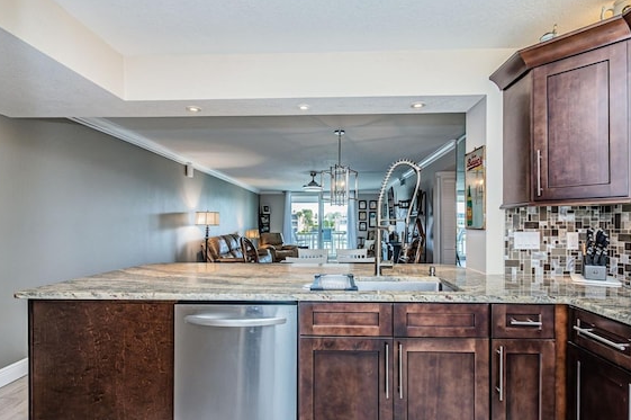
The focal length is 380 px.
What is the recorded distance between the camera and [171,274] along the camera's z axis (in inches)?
97.4

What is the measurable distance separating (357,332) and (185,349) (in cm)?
84

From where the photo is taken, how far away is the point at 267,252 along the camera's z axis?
8.53m

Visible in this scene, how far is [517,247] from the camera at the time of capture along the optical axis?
2.43 meters

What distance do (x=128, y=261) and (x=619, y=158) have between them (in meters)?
4.72

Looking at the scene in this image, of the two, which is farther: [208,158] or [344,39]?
[208,158]

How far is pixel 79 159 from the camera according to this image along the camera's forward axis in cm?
385

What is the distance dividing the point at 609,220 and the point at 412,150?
3.61 metres

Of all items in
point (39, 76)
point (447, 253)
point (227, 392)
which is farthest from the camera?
point (447, 253)

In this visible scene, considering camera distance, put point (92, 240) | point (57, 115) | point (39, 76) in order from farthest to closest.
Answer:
point (92, 240) > point (57, 115) > point (39, 76)

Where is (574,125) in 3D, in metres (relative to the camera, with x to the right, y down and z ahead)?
(1.32, -0.43, 1.92)

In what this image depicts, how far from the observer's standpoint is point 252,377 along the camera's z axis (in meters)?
1.87

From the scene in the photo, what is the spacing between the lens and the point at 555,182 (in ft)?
6.48

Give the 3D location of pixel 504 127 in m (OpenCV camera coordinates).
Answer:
(1.20, -0.52, 2.42)

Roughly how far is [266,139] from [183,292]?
3415 mm

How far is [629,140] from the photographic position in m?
1.74

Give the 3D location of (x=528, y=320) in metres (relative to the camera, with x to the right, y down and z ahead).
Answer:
(0.99, 0.51, 1.75)

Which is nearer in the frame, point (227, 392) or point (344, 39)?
point (227, 392)

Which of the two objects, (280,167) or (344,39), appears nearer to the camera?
(344,39)

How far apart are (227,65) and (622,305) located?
8.30 feet

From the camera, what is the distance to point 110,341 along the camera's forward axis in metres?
1.93

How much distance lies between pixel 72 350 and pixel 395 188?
8.58 metres

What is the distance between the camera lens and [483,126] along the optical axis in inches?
100
